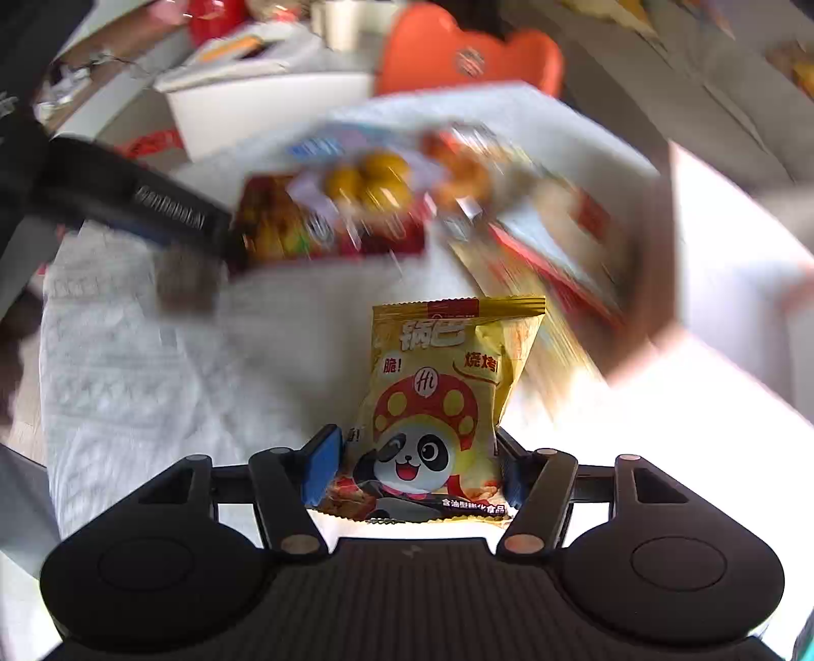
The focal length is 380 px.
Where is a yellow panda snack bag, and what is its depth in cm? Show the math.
Pixel: (419, 457)
Endpoints: (410, 521), (452, 300)
Size in pixels = √((452 - 410)² + (521 - 300)²) = 225 px
True size ≈ 6.9 cm
Distance from the camera = focal length · true size / size in pixels = 380 · 6.9 / 225 = 11.7 cm
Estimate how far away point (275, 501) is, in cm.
6.9
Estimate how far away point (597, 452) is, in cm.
16.8
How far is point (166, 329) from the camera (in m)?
0.184
